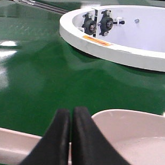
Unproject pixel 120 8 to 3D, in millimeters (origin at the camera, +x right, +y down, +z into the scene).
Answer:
(155, -305, 1077)

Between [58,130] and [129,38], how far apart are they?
107.7 cm

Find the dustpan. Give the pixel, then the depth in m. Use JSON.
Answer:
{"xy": [141, 150], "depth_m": 0.359}

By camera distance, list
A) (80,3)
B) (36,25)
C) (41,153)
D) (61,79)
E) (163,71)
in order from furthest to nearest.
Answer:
(80,3)
(36,25)
(163,71)
(61,79)
(41,153)

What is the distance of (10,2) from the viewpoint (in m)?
1.20

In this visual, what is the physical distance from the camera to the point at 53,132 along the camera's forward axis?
0.09 meters

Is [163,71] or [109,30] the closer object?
[163,71]

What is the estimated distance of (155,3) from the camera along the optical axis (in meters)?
1.48

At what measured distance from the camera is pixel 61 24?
74.7 centimetres

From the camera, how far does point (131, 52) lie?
0.59 m

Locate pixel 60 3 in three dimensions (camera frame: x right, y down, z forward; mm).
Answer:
(-107, -391, 1273)

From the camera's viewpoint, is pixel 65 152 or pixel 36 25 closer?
pixel 65 152

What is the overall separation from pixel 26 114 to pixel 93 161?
35.2 cm

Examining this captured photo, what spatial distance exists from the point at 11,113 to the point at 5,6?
2.732 ft

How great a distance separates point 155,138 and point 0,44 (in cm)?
47.1

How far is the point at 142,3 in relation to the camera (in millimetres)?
1448

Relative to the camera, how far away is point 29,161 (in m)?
0.08

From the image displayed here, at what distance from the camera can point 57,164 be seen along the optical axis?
75 mm
